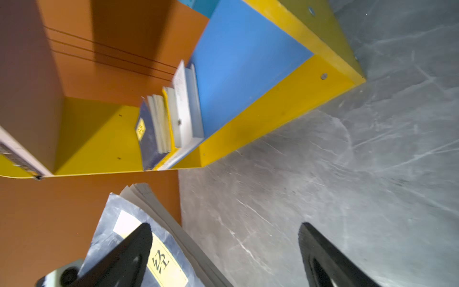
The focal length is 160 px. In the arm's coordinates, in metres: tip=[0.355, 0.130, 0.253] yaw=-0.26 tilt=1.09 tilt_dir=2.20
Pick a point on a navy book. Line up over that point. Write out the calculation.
Navy book: pixel (152, 157)
Going straight down, the gripper lands at: (361, 188)
Error right in the picture ≈ -0.339 m
Error up in the picture ≈ 0.046 m
Picture right, in the arm's axes = (cos(yaw), sin(yaw)) = (cos(-0.26), sin(-0.26)) = (0.966, -0.257)
Picture up, in the arm's axes = (-sin(yaw), cos(yaw)) = (0.257, 0.966)
Move = error right · picture right + error up · picture up = -0.339 · (0.966, -0.257) + 0.046 · (0.257, 0.966) = (-0.316, 0.132) m
Target = tip + move = (0.355, 0.130) + (-0.316, 0.132) = (0.039, 0.262) m
Distance to move = √((-0.316)² + 0.132²) = 0.342 m
Already lined up (within 0.02 m)? 0.342 ≥ 0.02, so no
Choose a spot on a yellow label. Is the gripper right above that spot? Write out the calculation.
Yellow label: pixel (141, 127)
Going straight down, the gripper lands at: (361, 188)
Error right in the picture ≈ -0.405 m
Error up in the picture ≈ 0.124 m
Picture right, in the arm's axes = (cos(yaw), sin(yaw)) = (cos(-0.26), sin(-0.26)) = (0.966, -0.257)
Picture up, in the arm's axes = (-sin(yaw), cos(yaw)) = (0.257, 0.966)
Move = error right · picture right + error up · picture up = -0.405 · (0.966, -0.257) + 0.124 · (0.257, 0.966) = (-0.359, 0.224) m
Target = tip + move = (0.355, 0.130) + (-0.359, 0.224) = (-0.004, 0.354) m
Distance to move = √((-0.359)² + 0.224²) = 0.423 m
Lined up (within 0.02 m)? 0.423 ≥ 0.02, so no
